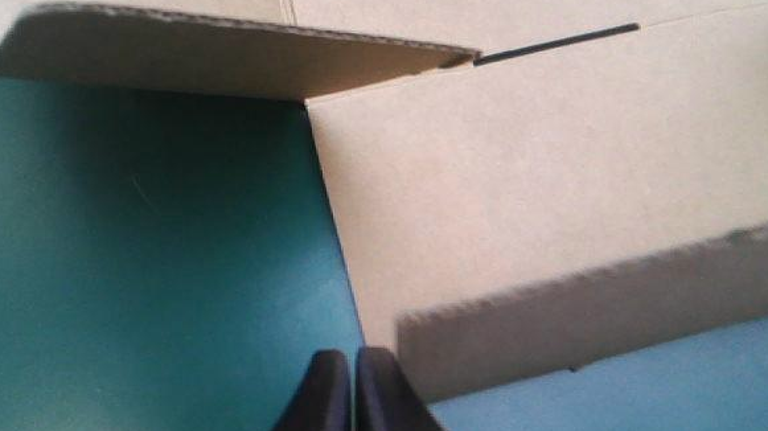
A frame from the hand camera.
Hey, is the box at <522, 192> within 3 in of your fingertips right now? No.
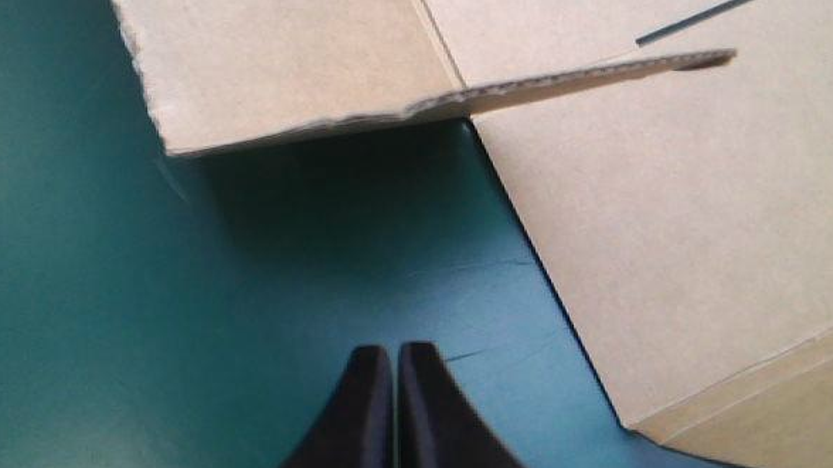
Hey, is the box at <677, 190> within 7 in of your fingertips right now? Yes.
